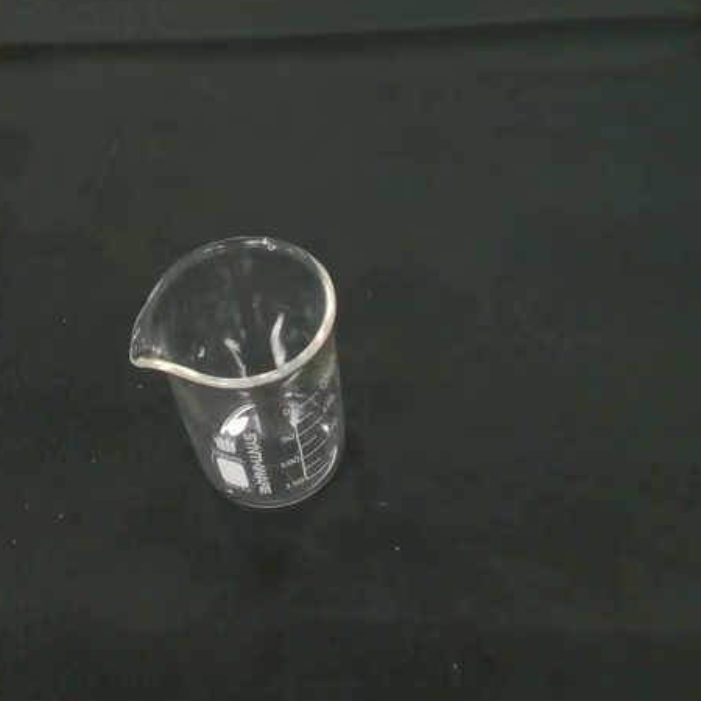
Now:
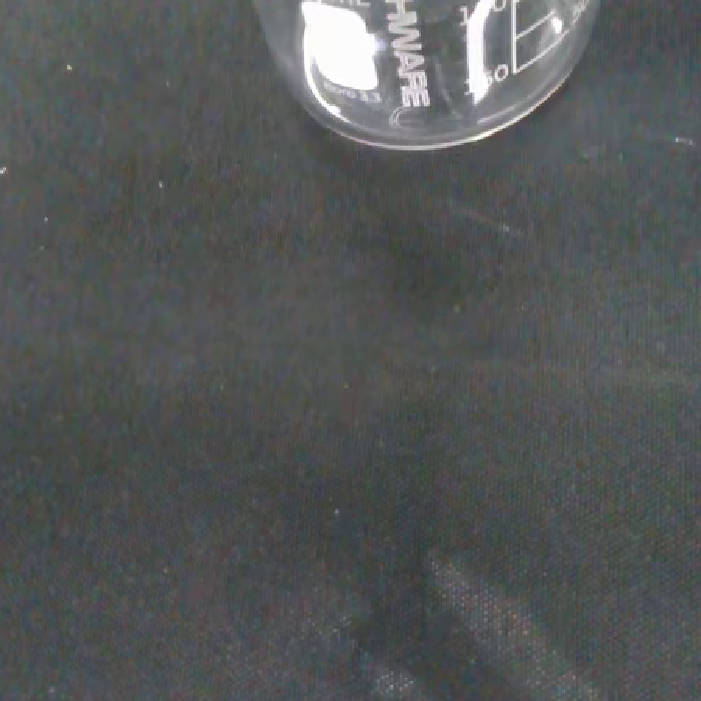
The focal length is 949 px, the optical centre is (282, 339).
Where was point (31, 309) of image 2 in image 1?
[81, 590]
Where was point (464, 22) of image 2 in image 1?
[283, 466]
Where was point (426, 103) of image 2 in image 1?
[269, 492]
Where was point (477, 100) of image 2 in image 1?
[292, 489]
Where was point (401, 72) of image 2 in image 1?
[258, 482]
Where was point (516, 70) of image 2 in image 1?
[307, 478]
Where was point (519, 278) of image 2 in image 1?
[314, 569]
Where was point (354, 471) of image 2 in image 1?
[243, 664]
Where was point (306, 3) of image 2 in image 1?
[218, 458]
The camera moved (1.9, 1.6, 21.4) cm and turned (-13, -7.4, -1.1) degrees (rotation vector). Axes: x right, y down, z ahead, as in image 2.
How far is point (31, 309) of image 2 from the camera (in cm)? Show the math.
In image 1: (81, 590)
Lens distortion: small
Without the rotation = (81, 590) rotated by (13, 7.4, 1.1) degrees = (209, 364)
Disparity in x = 209 - 31 = 178 px
Pixels from centre = 209 - 282 = -73 px
Depth = (focal length × move right - pixels from centre × move ahead) / disparity = (949 × 1.9 - (-73) × 21.4) / 178 = (1803.1 - (-1562.2)) / 178 = 3365.3 / 178 = 18.9 cm
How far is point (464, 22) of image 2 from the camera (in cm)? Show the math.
In image 1: (283, 466)
Lens distortion: small
Without the rotation = (283, 466) rotated by (13, 7.4, 1.1) degrees = (406, 251)
Disparity in y = 251 - 22 = 229 px
Pixels from centre = 251 - 339 = -88 px
Depth = (focal length × move down - pixels from centre × move ahead) / disparity = (949 × 1.6 - (-88) × 21.4) / 229 = (1518.4 - (-1883.2)) / 229 = 3401.6 / 229 = 14.9 cm
